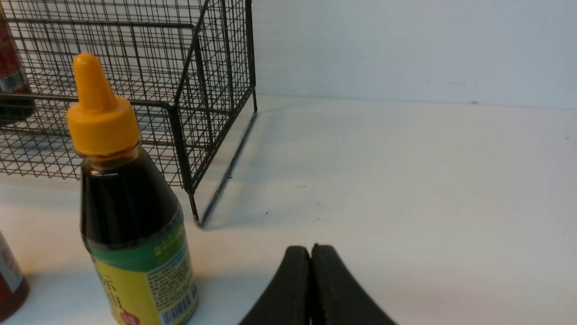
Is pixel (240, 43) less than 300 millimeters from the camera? No
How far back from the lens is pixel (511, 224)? 354 millimeters
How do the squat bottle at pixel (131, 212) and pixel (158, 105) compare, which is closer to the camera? The squat bottle at pixel (131, 212)
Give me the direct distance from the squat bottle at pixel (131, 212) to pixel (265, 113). 352 millimeters
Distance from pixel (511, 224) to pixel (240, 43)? 354 millimeters
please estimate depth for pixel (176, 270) 248 millimeters
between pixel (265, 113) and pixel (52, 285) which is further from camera Pixel (265, 113)
